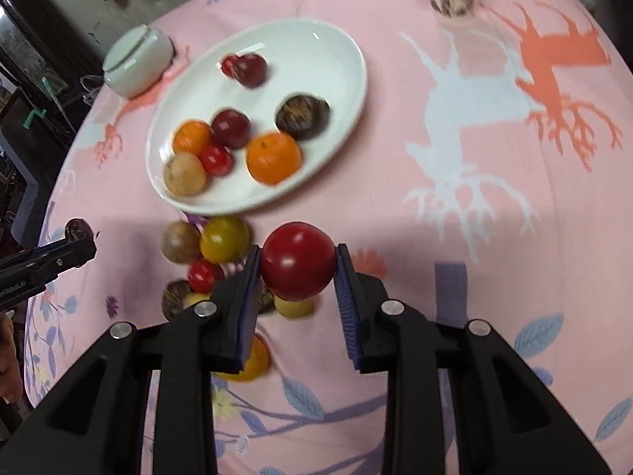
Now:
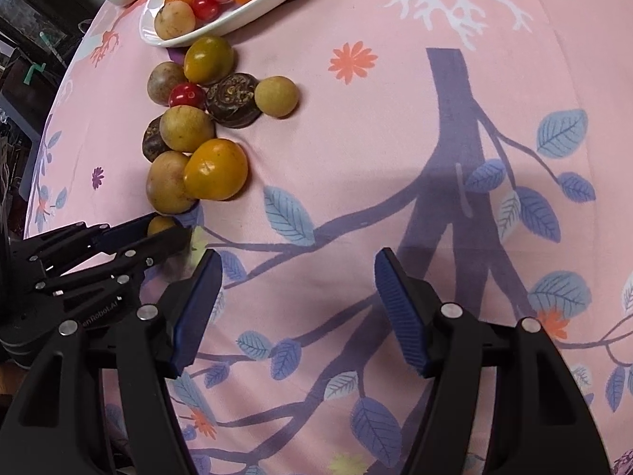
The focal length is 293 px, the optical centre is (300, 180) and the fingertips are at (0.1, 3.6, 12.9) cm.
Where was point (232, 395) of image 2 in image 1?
out of view
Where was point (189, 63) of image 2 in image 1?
[206, 240]
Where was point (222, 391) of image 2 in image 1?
out of view
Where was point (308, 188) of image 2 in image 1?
[321, 382]
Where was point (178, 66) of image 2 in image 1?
[192, 230]
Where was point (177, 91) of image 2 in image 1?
[196, 269]
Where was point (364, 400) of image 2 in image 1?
out of view
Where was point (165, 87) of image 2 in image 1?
[179, 251]
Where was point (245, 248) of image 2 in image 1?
[266, 414]
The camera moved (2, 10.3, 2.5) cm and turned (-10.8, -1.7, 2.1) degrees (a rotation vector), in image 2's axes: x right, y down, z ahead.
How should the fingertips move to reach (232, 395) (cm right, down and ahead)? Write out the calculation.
In image 1: out of view, so can't triangulate
Estimated depth: about 14.4 cm
Right of the camera: about -4.2 cm
Down from the camera: about 13.6 cm
From the fingertips = (right, down, depth) - fingertips = (-4.2, 13.6, 14.4) - (0.1, 3.6, 12.9) = (-4.3, 10.0, 1.5) cm
Would closing now pinch that exact spot? no
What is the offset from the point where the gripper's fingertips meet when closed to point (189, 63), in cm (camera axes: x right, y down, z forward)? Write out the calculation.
In image 1: (206, 240)
Lens distortion: too large to triangulate
Estimated depth: about 20.3 cm
Right of the camera: about -8.6 cm
Down from the camera: about -9.1 cm
From the fingertips = (right, down, depth) - fingertips = (-8.6, -9.1, 20.3) - (0.1, 3.6, 12.9) = (-8.7, -12.7, 7.4) cm
Would closing now pinch that exact spot? no
